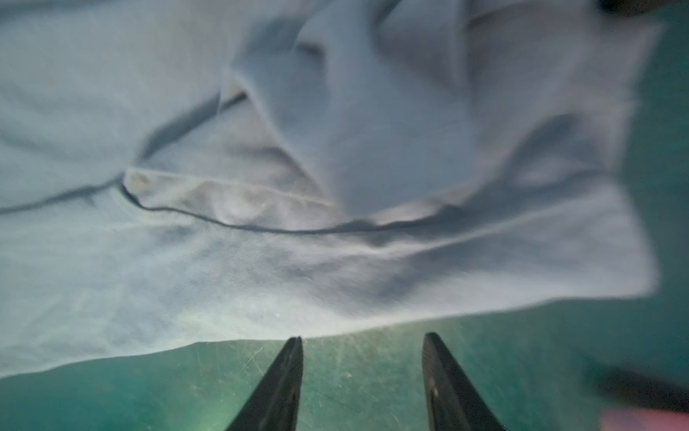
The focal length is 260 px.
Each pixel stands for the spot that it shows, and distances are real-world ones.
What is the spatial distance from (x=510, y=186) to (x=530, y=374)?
0.411 feet

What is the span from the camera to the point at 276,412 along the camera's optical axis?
6.9 centimetres

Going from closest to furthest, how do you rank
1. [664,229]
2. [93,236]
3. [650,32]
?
[650,32] → [664,229] → [93,236]

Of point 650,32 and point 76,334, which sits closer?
point 650,32

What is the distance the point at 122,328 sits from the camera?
18.5 cm

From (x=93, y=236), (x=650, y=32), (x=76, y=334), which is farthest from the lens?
(x=76, y=334)

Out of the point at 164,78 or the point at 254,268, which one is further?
the point at 254,268

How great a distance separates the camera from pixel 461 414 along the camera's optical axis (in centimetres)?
6.3

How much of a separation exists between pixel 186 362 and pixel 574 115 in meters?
0.276

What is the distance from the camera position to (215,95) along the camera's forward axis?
123mm

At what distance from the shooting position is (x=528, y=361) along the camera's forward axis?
0.165 metres

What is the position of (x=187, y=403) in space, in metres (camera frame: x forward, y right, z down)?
(0.219, -0.125, 0.140)

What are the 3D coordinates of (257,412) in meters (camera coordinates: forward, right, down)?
(0.065, -0.021, 0.044)

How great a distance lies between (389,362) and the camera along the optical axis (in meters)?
0.179

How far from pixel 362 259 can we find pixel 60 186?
0.164 m

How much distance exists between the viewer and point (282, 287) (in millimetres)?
157

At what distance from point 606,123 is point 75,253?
0.285 m

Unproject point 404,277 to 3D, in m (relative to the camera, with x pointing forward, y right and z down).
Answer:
(0.147, 0.034, 0.032)

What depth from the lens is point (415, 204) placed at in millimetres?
136

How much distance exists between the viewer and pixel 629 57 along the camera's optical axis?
0.102 m

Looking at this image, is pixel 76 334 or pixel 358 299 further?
pixel 76 334

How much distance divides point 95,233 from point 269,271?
9.8cm

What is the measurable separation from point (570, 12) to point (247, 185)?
153mm
